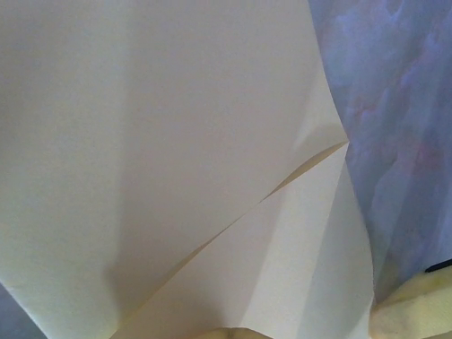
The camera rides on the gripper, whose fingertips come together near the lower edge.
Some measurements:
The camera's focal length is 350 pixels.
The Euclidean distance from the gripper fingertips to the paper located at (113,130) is 5.8 cm.
